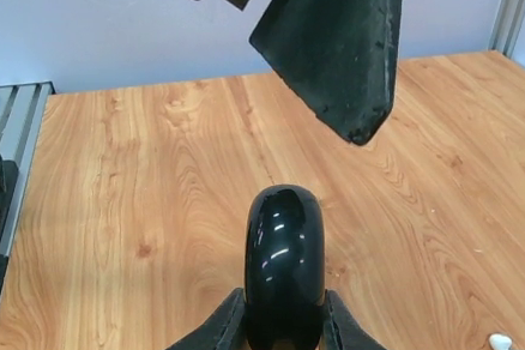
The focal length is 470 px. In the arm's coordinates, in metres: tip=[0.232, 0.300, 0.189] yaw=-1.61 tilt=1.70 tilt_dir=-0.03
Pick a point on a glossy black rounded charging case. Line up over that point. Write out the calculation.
Glossy black rounded charging case: at (282, 269)
Where the gripper would land: (286, 301)
Gap right in the picture ~ -0.001 m
Gap up in the picture ~ -0.020 m, ignoring height (the point only appears above the landing spot because of the viewpoint)
Picture right, in the arm's axes = (cos(yaw), sin(yaw)) = (cos(-1.61), sin(-1.61)) = (-0.039, -0.999)
Picture up, in the arm's axes = (-sin(yaw), cos(yaw)) = (0.999, -0.039)
Move = gap right * picture right + gap up * picture up = -0.001 * (-0.039, -0.999) + (-0.020) * (0.999, -0.039) = (-0.020, 0.002) m
Target = tip + move = (0.232, 0.300) + (-0.020, 0.002) = (0.212, 0.302) m
Length of the move = sqrt((-0.020)**2 + 0.002**2) = 0.02010 m
Lined up before moving (within 0.02 m)? 0.02010 >= 0.02, so no
